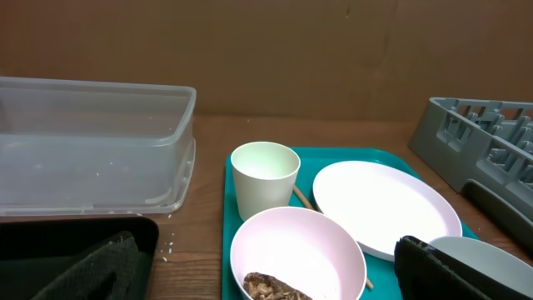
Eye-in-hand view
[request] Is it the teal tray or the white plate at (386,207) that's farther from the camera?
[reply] the teal tray
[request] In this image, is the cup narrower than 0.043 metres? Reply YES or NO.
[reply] NO
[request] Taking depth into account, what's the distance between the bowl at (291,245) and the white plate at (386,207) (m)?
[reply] 0.163 metres
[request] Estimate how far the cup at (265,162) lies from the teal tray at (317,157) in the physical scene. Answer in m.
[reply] 0.168 metres
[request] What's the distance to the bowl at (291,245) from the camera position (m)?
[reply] 0.289 metres
